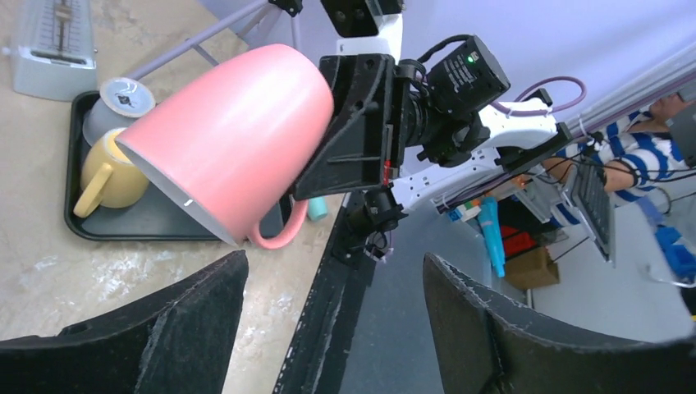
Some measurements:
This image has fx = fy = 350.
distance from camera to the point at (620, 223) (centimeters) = 250.5
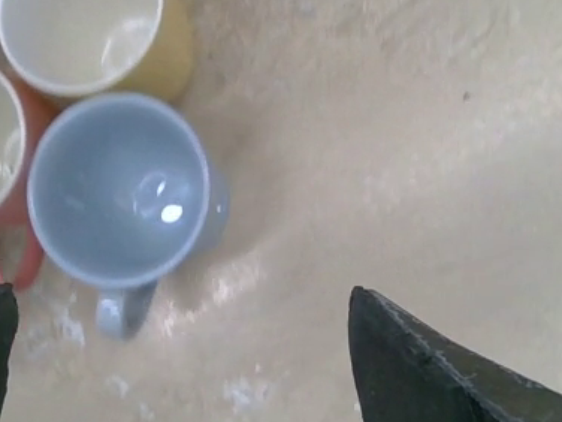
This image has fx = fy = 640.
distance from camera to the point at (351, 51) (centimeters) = 36.8
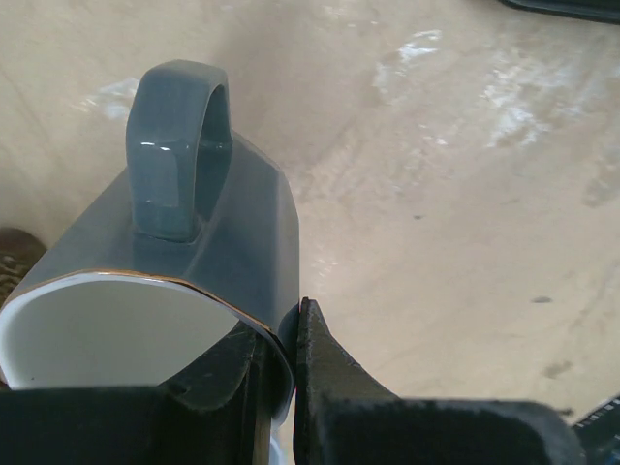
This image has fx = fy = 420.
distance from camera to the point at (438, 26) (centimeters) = 23.1
